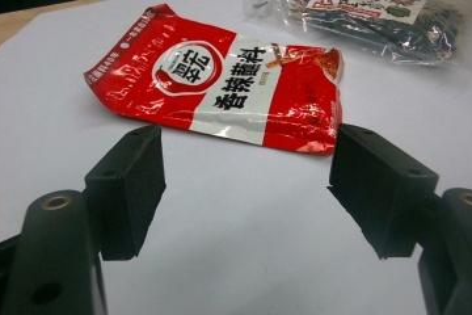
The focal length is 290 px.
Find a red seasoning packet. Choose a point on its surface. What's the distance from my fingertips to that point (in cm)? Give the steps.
Where the fingertips would meet: pixel (243, 145), depth: about 10.8 cm
Red seasoning packet: pixel (189, 76), depth: about 26.6 cm
Ahead = object depth - fingertip depth = 26.6 - 10.8 = 15.8 cm
Right of the fingertips: about -4.3 cm
Down from the fingertips: about -7.1 cm
Straight-line distance = sqrt(ahead^2 + right^2 + down^2) = sqrt(15.8^2 + (-4.3)^2 + (-7.1)^2) = 17.8 cm
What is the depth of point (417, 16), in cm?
30.6
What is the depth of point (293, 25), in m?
0.337
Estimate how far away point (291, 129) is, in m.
0.215
